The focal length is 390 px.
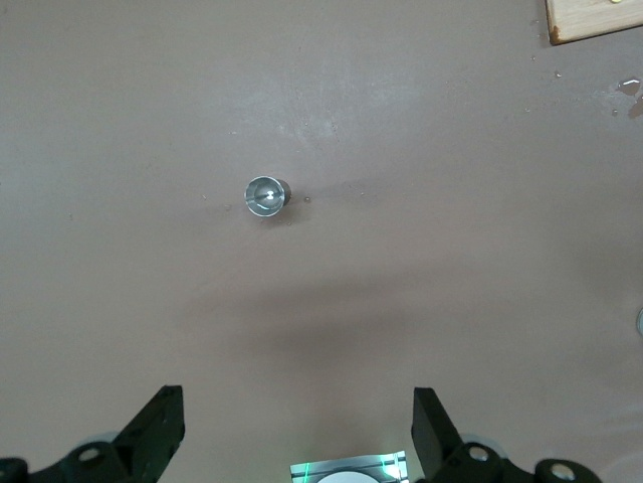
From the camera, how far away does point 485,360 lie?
62.5cm

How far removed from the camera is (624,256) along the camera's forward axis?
592 millimetres

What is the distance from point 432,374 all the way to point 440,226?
24.1 cm

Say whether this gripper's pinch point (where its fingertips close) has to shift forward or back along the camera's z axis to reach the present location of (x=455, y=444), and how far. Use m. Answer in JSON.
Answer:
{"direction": "back", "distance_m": 0.052}

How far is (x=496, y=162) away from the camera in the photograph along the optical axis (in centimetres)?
56.8

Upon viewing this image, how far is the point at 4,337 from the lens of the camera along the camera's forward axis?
62.3 cm

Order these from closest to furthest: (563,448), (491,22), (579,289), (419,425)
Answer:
(419,425) → (491,22) → (579,289) → (563,448)

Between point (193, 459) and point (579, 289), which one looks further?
point (193, 459)

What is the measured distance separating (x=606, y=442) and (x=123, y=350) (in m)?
0.815

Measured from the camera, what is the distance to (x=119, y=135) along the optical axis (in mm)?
565

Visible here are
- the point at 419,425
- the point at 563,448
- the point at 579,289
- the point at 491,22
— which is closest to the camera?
the point at 419,425

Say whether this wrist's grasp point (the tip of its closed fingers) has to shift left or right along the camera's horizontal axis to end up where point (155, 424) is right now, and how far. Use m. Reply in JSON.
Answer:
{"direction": "left", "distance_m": 0.044}

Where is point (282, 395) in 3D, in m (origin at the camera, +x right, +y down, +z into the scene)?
(-0.069, 0.247, 0.638)

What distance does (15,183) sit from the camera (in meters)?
0.578

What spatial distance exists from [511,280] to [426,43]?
37.1cm

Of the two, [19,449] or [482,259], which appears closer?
[482,259]

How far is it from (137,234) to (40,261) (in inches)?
6.33

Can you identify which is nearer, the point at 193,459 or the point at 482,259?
the point at 482,259

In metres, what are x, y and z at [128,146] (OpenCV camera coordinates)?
(-0.289, -0.145, 0.567)

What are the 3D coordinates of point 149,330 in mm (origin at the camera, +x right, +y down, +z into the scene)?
(-281, 136, 619)

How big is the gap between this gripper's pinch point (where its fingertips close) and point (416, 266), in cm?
46.0

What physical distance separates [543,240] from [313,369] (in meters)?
0.409

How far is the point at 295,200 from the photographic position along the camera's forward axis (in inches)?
22.85

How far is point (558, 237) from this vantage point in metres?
0.588

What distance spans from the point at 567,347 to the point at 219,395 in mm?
569

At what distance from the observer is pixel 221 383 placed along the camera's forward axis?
635mm

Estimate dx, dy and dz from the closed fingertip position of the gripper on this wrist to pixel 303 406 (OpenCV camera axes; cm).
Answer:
(-2.4, 20.2, 47.7)
